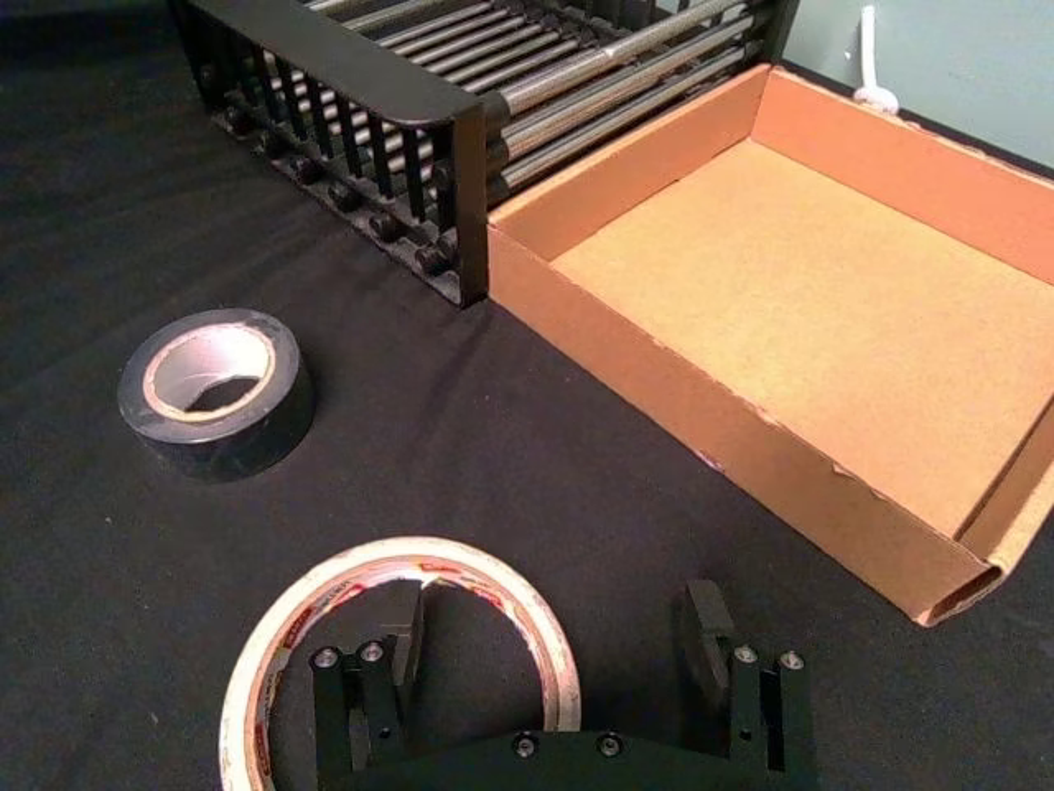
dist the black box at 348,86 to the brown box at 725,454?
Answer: 175 millimeters.
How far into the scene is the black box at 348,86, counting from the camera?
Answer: 213 millimeters.
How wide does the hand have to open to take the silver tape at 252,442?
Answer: 56 millimeters.
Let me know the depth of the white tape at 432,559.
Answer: 197 millimeters.
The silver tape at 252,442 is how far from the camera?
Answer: 210 millimeters.
